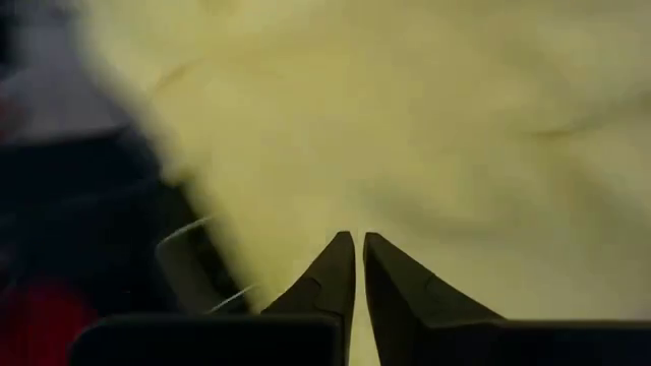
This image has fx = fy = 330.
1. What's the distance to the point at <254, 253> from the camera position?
0.177 meters
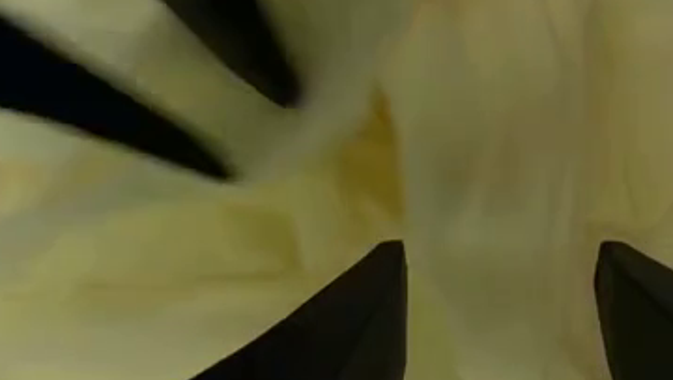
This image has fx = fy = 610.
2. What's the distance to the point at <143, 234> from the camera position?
0.186 meters
